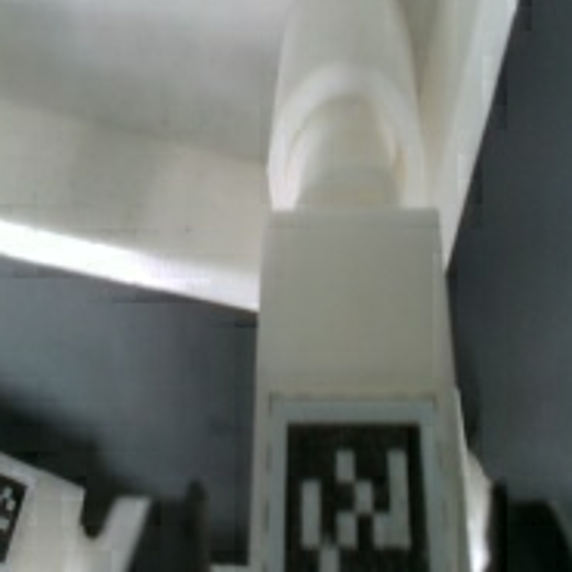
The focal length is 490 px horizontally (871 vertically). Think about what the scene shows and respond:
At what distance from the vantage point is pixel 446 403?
0.072 metres

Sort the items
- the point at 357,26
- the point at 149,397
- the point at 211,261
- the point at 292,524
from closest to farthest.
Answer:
the point at 292,524 → the point at 357,26 → the point at 211,261 → the point at 149,397

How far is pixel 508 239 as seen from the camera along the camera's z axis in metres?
0.142

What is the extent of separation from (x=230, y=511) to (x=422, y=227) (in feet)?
0.504

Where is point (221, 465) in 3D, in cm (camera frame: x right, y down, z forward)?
(-2.6, 4.1, 19.9)

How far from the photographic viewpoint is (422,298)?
0.247 ft

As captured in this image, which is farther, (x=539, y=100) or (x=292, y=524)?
(x=539, y=100)

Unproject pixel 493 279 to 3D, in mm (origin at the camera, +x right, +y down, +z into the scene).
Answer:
(64, -1, 149)

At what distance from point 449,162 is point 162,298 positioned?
101 mm

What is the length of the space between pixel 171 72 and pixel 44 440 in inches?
4.67

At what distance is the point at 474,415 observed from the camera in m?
0.175

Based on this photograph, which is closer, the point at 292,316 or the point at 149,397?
the point at 292,316

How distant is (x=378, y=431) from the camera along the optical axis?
0.232 feet

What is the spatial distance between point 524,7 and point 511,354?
7.2 centimetres

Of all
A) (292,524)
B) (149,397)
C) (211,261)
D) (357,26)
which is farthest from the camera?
(149,397)

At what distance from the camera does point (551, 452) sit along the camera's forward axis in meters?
0.180

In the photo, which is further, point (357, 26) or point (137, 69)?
point (137, 69)

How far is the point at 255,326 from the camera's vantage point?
0.166m

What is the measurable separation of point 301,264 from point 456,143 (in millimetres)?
38

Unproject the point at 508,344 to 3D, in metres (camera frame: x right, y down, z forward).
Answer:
(0.074, 0.011, 0.159)

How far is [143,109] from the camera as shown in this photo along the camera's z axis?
0.436 feet

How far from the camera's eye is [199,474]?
0.203 m

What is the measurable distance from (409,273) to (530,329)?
100 mm
